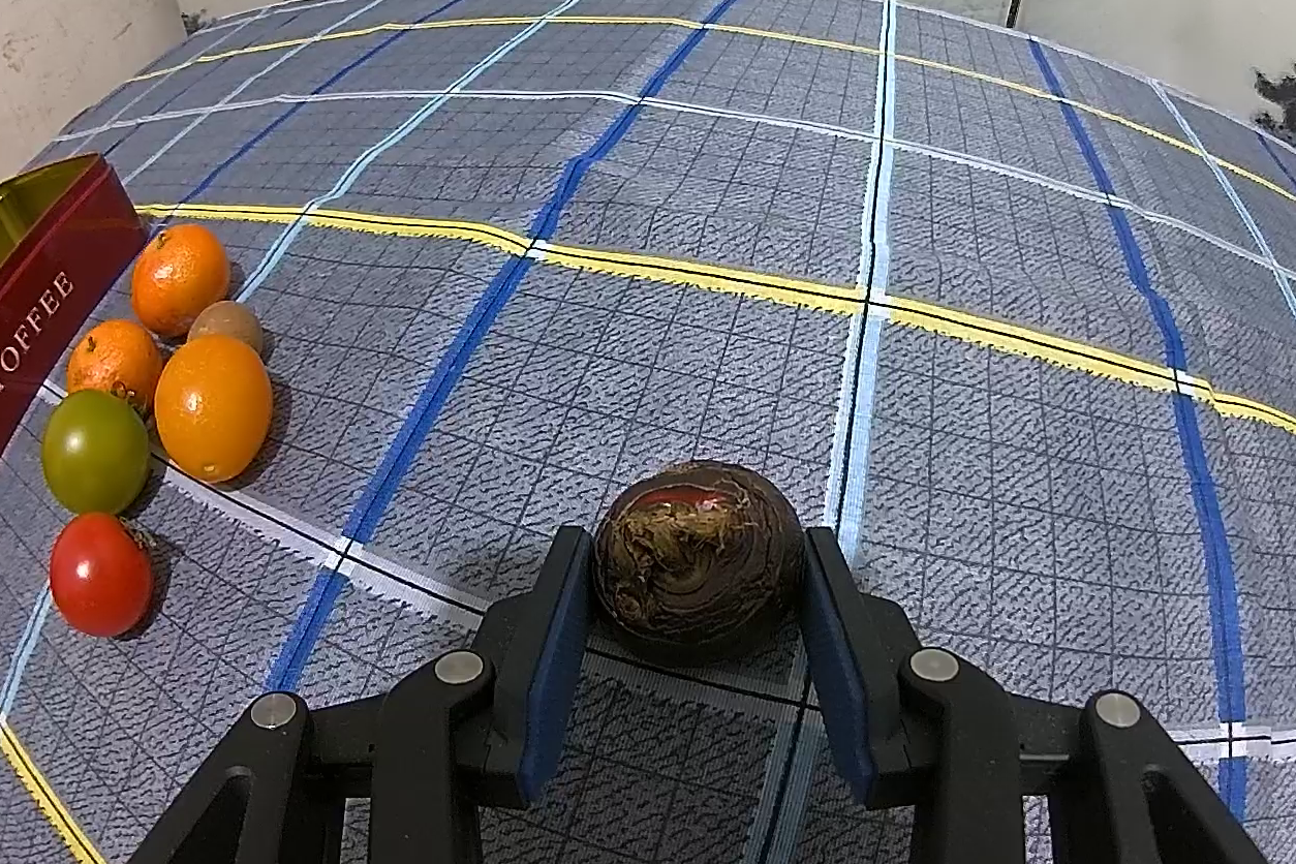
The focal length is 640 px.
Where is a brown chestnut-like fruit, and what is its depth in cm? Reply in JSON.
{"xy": [698, 558], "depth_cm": 10.1}
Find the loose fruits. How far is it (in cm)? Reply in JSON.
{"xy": [212, 406], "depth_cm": 12.1}
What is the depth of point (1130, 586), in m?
0.117
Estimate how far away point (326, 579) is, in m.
0.122
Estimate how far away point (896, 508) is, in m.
0.134
